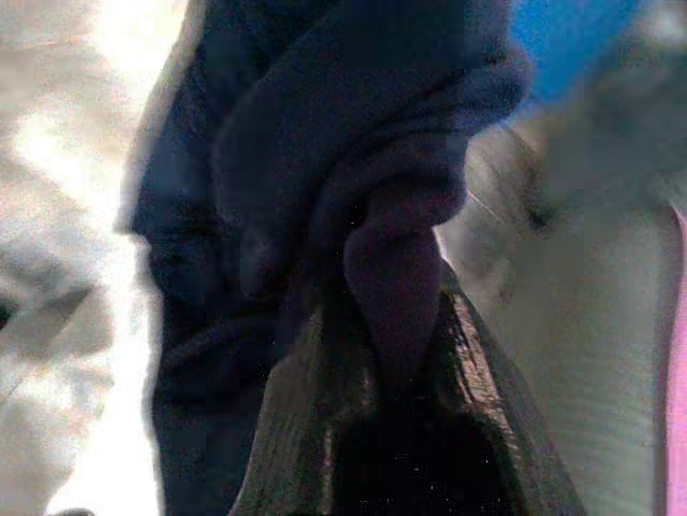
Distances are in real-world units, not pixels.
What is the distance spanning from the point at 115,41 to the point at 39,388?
67.3cm

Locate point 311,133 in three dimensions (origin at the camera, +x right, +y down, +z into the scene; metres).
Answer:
(-0.005, -0.020, 0.072)

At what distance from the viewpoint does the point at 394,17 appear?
0.208ft

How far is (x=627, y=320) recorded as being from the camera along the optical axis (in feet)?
1.739

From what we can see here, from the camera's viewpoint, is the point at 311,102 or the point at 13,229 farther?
the point at 13,229

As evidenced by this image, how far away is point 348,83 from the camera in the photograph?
0.067m

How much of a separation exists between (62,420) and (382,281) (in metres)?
0.697

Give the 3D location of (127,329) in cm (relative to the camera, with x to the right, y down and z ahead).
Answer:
(-34.5, 12.3, 68.7)

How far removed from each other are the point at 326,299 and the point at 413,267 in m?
0.014

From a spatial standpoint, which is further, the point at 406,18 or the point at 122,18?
the point at 122,18

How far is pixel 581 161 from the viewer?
0.920 metres

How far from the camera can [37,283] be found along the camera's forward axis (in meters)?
0.666

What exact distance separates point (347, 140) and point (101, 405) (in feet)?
2.365

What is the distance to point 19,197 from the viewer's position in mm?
707

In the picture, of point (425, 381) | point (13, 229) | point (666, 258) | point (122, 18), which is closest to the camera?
point (425, 381)

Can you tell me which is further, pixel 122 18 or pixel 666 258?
pixel 122 18

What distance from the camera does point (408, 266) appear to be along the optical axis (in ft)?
0.206

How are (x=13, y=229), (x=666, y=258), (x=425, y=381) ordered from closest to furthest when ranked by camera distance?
1. (x=425, y=381)
2. (x=666, y=258)
3. (x=13, y=229)

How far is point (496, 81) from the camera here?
66 mm

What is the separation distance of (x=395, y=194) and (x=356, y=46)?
0.023 metres

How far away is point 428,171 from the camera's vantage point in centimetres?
6.4

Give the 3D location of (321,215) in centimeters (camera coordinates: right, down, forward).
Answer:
(-0.4, -0.6, 7.4)

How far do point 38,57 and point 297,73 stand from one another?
989 mm
